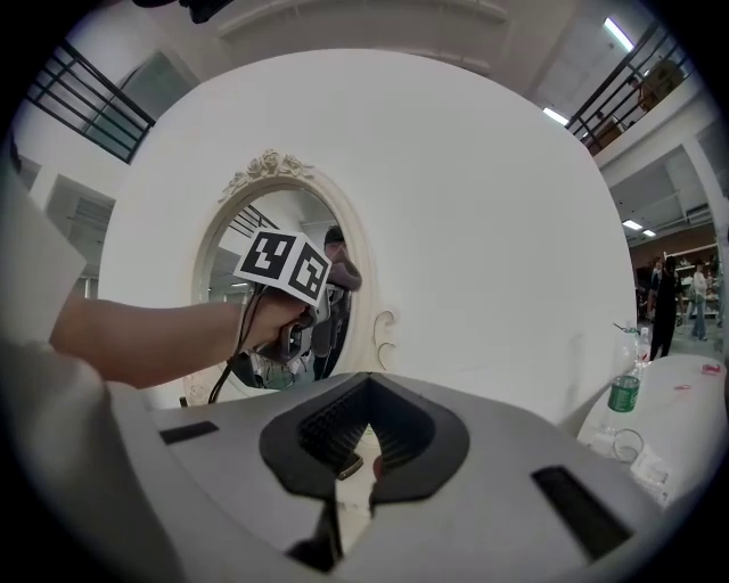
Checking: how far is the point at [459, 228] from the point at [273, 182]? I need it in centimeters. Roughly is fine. 48 cm
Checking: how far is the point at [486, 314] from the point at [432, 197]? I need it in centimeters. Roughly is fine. 28 cm
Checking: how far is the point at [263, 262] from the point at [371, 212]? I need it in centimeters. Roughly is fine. 25 cm
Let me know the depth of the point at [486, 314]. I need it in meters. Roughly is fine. 0.32 m
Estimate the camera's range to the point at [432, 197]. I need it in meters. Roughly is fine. 0.34 m
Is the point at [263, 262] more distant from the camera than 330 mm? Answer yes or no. no
